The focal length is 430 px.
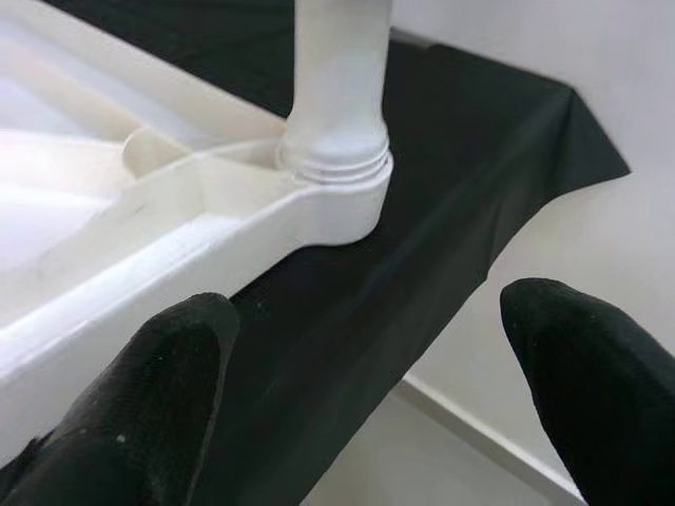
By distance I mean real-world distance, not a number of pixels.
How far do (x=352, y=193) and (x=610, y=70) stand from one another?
0.360 m

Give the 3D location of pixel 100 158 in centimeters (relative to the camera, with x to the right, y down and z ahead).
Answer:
(-12.5, -4.9, 22.5)

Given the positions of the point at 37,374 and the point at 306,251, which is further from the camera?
the point at 306,251

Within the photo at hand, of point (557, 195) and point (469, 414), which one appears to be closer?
point (557, 195)

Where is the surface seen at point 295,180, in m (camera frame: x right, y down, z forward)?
(-0.020, -0.032, 0.192)

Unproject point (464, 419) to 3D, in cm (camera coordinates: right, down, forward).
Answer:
(24.2, 32.6, 83.3)

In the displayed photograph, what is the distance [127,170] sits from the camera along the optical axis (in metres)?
0.220

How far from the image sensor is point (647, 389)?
61 mm

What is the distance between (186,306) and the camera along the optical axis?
0.086m

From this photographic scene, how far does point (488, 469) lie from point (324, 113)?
2.941ft

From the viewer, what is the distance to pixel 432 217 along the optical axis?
0.848 ft

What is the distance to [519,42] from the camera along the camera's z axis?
0.442m

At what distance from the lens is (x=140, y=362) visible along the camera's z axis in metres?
0.068

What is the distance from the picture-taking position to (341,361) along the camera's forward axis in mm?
193

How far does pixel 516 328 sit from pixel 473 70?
41.3 centimetres

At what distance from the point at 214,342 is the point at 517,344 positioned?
2.53 inches

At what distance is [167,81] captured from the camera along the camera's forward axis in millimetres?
275

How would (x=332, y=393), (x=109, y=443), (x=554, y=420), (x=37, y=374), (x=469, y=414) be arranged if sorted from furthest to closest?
(x=469, y=414), (x=332, y=393), (x=37, y=374), (x=554, y=420), (x=109, y=443)

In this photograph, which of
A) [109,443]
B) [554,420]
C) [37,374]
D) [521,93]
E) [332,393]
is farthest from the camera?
[521,93]

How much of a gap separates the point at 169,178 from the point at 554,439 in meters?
0.184

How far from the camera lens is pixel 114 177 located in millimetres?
219

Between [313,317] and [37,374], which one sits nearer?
[37,374]

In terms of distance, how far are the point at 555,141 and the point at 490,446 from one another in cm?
65.5
